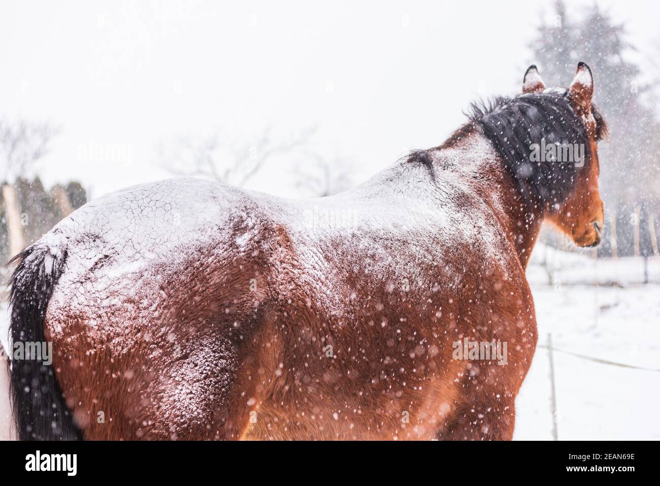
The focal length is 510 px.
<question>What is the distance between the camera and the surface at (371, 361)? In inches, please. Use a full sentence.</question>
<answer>In this image, the depth of the surface at (371, 361) is roughly 62.6 inches.</answer>
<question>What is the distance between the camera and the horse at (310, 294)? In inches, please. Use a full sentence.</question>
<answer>In this image, the depth of the horse at (310, 294) is roughly 59.1 inches.</answer>
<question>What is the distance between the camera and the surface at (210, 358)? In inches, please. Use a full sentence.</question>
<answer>In this image, the depth of the surface at (210, 358) is roughly 53.9 inches.</answer>
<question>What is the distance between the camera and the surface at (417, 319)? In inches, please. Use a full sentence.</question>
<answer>In this image, the depth of the surface at (417, 319) is roughly 65.9 inches.</answer>
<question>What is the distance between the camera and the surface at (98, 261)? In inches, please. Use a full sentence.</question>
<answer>In this image, the depth of the surface at (98, 261) is roughly 54.5 inches.</answer>
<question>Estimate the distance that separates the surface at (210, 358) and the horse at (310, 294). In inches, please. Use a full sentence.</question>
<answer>The real-world distance between the surface at (210, 358) and the horse at (310, 294) is approximately 13.3 inches.</answer>
